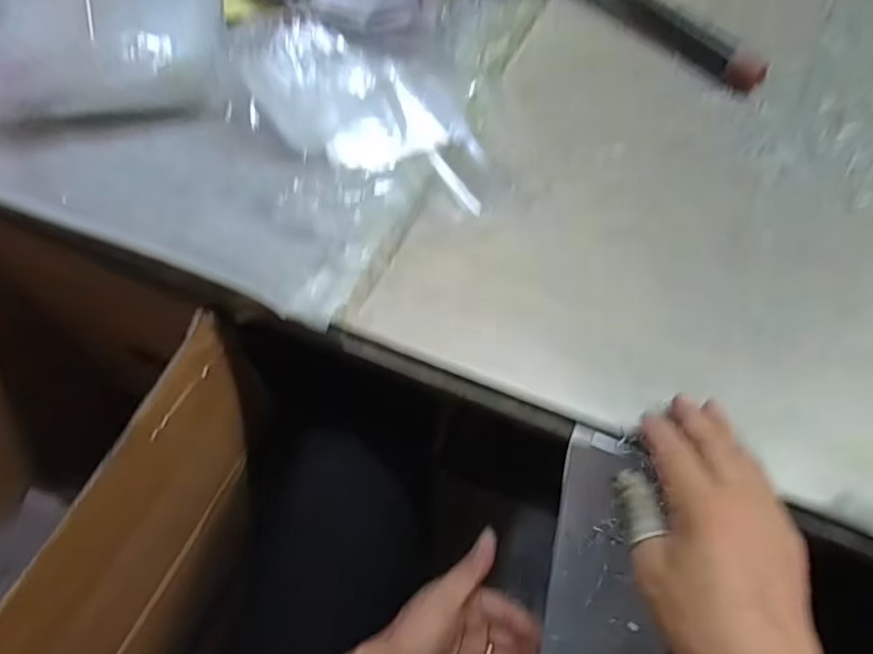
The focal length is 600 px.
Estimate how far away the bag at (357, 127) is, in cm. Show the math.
Endpoints: (231, 58), (482, 154)
Real span ≈ 22.1 cm
Span in pixels = √((482 − 231)² + (154 − 58)²) = 269 px
Depth = focal length × real span / span in pixels = 600 × 22.1 / 269 = 49.3 cm
